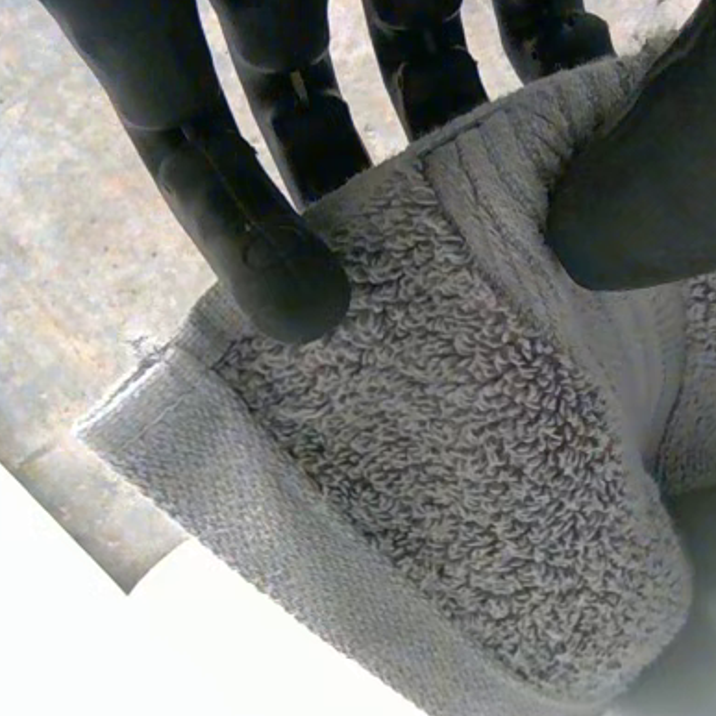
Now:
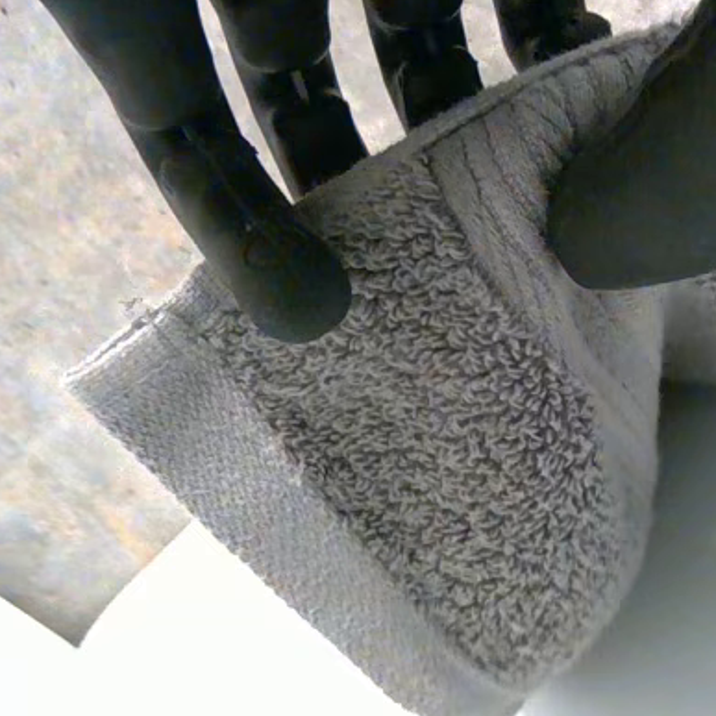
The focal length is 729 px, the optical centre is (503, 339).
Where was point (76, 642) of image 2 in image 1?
[128, 589]
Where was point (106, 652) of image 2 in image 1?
[151, 605]
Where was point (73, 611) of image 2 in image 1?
[128, 558]
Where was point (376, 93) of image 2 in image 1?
hidden
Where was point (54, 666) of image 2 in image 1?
[104, 608]
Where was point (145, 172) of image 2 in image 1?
hidden
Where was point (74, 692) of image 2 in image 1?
[118, 637]
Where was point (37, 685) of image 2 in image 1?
[88, 623]
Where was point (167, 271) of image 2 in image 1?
hidden
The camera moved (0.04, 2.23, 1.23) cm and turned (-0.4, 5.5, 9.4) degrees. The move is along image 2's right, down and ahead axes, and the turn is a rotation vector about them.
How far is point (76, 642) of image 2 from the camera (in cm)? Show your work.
In image 1: (128, 589)
Lens distortion: small
Corrected for the turn = (128, 589) rotated by (0.4, -5.5, -9.4) degrees = (85, 663)
Disparity in y = 663 − 642 = 21 px
Pixels from centre = 663 − 339 = 324 px
Depth = (focal length × move down − pixels from centre × move ahead) / disparity = (729 × 2.23 − 324 × 1.23) / 21 = (1625.67 − 398.52) / 21 = 1227.15 / 21 = 58.4 cm
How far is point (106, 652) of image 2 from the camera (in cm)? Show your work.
In image 1: (151, 605)
Lens distortion: small
Corrected for the turn = (151, 605) rotated by (0.4, -5.5, -9.4) degrees = (113, 675)
Disparity in y = 675 − 652 = 23 px
Pixels from centre = 675 − 339 = 336 px
Depth = (focal length × move down − pixels from centre × move ahead) / disparity = (729 × 2.23 − 336 × 1.23) / 23 = (1625.67 − 413.28) / 23 = 1212.39 / 23 = 52.7 cm
